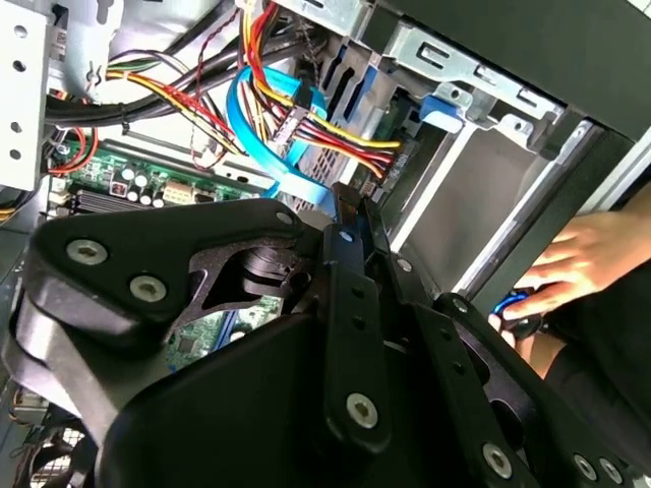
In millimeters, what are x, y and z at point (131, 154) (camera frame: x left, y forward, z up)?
(140, 291, 64)

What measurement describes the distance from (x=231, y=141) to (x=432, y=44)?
0.13 m

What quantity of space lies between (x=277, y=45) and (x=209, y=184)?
0.13 meters

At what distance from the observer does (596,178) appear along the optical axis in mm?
177

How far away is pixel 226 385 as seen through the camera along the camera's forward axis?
0.07m

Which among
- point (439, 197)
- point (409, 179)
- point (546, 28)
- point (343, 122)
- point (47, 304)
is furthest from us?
point (439, 197)

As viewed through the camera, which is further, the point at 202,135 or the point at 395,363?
the point at 202,135

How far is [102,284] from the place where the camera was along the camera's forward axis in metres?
0.07

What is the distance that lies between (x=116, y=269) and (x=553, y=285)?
46.1 cm

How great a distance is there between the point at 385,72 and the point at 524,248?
0.349 ft

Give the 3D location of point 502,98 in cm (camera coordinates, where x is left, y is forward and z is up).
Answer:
(-6.8, 15.2, 5.5)

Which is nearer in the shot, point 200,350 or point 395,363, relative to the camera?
point 395,363

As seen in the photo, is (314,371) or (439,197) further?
(439,197)

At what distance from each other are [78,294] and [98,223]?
0.062 feet

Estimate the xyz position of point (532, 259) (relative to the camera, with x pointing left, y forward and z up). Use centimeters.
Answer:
(-10.4, 19.9, -0.9)

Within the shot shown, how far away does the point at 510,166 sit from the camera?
8.60 inches

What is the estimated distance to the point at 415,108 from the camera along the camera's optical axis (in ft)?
0.54

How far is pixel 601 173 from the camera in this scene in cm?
17.6

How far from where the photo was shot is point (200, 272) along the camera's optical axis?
93mm

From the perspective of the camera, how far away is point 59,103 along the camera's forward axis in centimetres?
20.4

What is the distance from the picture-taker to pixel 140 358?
0.229ft

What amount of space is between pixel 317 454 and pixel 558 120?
0.535 ft

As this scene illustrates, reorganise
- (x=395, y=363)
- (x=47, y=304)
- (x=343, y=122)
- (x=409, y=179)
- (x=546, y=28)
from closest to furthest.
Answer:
(x=47, y=304)
(x=395, y=363)
(x=546, y=28)
(x=409, y=179)
(x=343, y=122)
